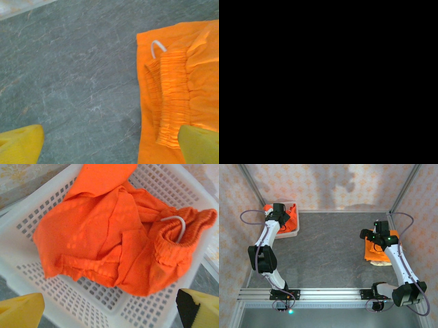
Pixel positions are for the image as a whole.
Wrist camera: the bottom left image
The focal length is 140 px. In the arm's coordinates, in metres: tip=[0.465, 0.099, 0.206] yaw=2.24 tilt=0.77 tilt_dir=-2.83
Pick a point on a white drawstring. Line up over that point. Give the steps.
White drawstring: pixel (183, 227)
Spot straight below the gripper: (81, 287)
Error right in the image: about 0.154 m
Error up in the image: about 0.098 m
Image right, in the arm's axes = (cos(yaw), sin(yaw)) = (cos(2.24), sin(2.24)) = (-0.620, 0.784)
Image up, in the arm's axes = (-sin(yaw), cos(yaw)) = (-0.784, -0.620)
Move = error right * image right + error up * image up = 0.154 * (-0.620, 0.784) + 0.098 * (-0.784, -0.620) = (-0.172, 0.060) m
New position = tip + move = (0.465, 0.099) + (-0.172, 0.060) = (0.293, 0.159) m
Distance to move = sqrt((-0.172)^2 + 0.060^2) = 0.182 m
Lined up before the move (within 0.02 m)? 0.182 >= 0.02, so no
